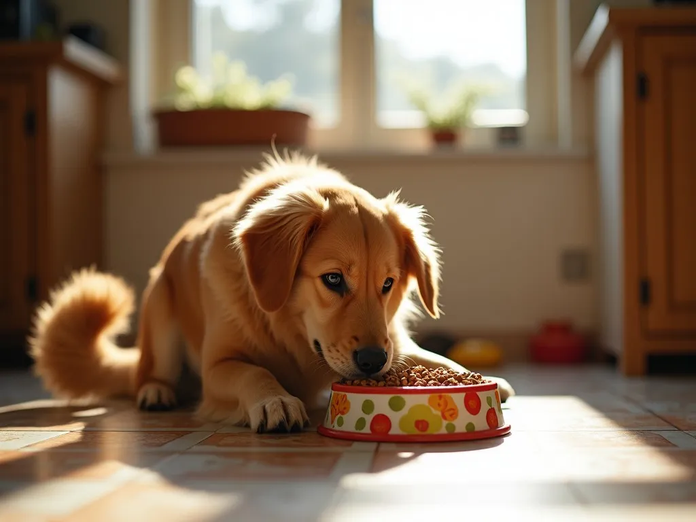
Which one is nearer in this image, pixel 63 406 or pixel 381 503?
pixel 381 503

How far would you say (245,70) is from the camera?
4.38 m

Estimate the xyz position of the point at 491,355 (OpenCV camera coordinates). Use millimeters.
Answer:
(610, 402, 3488)

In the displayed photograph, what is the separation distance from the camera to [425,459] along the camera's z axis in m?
1.49

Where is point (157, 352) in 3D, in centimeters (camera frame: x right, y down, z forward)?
(-56, 27, 242)

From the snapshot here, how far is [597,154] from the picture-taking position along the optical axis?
3.73 meters

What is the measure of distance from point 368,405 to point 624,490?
581mm

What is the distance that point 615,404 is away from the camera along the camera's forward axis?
2242 mm

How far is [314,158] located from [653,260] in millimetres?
1391

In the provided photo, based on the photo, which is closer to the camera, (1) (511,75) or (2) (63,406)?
(2) (63,406)

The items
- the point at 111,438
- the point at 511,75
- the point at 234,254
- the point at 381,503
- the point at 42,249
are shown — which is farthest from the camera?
the point at 511,75

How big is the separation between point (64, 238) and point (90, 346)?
1377mm

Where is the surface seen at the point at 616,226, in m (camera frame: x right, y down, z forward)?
(1.05, -0.13, 3.21)

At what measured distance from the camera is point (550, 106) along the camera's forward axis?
4191 millimetres

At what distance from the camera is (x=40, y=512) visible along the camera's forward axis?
1.13 meters

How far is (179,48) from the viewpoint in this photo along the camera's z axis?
171 inches

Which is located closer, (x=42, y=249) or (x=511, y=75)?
(x=42, y=249)

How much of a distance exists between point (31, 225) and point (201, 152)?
0.85 meters

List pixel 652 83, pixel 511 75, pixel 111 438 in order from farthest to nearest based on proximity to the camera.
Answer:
pixel 511 75 → pixel 652 83 → pixel 111 438

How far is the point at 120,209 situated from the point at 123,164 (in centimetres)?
22

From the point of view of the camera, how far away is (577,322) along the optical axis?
3.84 meters

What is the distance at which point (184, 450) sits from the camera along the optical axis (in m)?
1.60

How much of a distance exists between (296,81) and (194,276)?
7.43 feet
